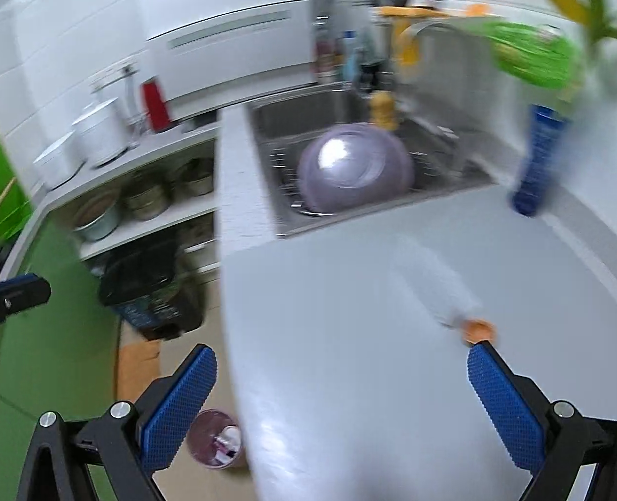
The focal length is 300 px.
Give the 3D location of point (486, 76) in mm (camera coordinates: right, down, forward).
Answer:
(338, -349, 446)

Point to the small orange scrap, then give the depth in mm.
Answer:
(477, 329), 274 mm

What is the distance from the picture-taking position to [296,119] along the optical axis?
1.005 m

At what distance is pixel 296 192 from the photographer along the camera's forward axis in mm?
546

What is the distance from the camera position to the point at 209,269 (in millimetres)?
1501

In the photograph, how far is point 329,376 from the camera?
0.925 ft

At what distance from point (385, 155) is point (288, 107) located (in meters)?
0.632

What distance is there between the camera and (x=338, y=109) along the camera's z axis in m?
0.992

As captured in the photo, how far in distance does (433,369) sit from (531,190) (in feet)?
1.062

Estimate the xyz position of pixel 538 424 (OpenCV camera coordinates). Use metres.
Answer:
(0.058, 0.045, 0.051)

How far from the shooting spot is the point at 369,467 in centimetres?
21.1

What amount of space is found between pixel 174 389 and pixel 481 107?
2.176 ft

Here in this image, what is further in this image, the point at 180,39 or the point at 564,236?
the point at 180,39

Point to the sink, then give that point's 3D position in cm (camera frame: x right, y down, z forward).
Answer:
(299, 117), at (-4.0, -47.3, 100.3)

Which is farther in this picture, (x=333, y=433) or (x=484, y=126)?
(x=484, y=126)

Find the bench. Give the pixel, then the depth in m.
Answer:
(365, 361), 0.287 m

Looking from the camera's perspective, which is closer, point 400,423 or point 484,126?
point 400,423

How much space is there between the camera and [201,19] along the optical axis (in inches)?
27.93

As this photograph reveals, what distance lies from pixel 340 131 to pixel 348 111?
1.829 ft

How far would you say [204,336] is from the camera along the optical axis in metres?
1.313
